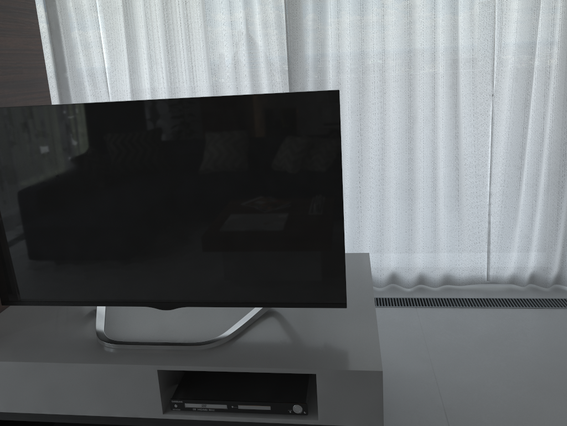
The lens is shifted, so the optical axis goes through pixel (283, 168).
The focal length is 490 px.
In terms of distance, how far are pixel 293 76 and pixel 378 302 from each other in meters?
1.37

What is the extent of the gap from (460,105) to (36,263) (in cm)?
219

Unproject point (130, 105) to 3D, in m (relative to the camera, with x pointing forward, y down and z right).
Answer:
(1.53, -0.20, -0.48)

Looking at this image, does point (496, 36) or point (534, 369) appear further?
point (496, 36)

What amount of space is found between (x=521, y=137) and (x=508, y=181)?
0.86 ft

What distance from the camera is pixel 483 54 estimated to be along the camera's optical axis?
2.62 m

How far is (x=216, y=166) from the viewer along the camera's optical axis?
1540 millimetres

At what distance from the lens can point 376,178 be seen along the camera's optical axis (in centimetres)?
284

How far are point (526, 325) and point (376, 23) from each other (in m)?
1.75

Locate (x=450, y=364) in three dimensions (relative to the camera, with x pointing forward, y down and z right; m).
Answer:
(2.22, 0.88, 0.76)

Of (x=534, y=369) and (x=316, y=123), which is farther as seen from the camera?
(x=534, y=369)

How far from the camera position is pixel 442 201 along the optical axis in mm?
2838

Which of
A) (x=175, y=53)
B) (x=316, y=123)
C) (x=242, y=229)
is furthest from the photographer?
(x=175, y=53)

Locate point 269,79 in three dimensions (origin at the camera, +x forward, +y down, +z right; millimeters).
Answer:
(2798, -515, -78)

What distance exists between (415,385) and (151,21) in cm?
234

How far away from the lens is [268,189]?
1.53 meters

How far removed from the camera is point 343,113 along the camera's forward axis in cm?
279

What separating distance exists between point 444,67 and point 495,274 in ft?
4.08

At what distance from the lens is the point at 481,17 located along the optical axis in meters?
2.58

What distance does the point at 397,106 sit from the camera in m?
2.76

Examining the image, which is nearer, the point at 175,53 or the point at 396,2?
the point at 396,2

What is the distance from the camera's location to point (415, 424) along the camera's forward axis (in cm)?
187

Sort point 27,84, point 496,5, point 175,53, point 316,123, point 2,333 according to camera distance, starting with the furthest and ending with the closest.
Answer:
1. point 175,53
2. point 496,5
3. point 27,84
4. point 2,333
5. point 316,123
